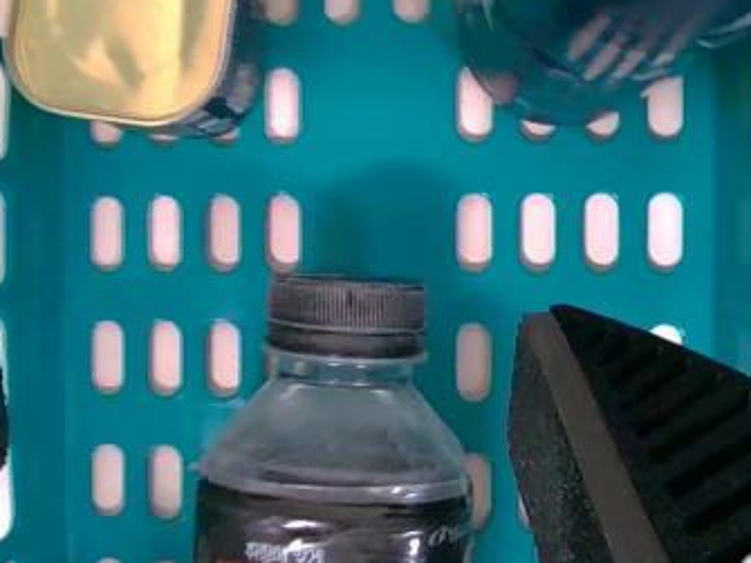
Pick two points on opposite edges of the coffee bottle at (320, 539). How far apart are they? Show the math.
True size ≈ 6.2 cm
Edges: (194, 537), (468, 543)
Size in pixels = √((468 - 194)² + (543 - 537)²) = 274 px
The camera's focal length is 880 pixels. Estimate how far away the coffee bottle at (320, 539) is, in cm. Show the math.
Distance from the camera = focal length × true size / size in pixels = 880 × 6.2 / 274 = 19.9 cm
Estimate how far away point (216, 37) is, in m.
0.21
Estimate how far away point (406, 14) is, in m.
0.26
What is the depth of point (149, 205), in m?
0.26
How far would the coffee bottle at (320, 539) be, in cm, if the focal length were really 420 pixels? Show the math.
Distance from the camera = focal length × true size / size in pixels = 420 × 6.2 / 274 = 9.5 cm
